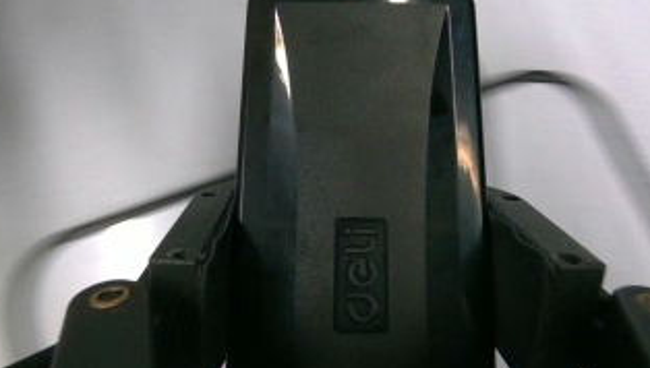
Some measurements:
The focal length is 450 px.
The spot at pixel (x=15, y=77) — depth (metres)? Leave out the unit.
0.127
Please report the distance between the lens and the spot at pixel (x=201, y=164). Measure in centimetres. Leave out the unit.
12.2
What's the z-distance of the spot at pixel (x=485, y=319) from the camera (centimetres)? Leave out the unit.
7.5
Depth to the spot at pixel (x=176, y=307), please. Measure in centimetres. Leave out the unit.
6.1
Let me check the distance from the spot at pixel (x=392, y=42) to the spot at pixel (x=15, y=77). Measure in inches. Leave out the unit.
4.4
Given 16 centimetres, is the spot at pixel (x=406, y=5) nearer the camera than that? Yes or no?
Yes.
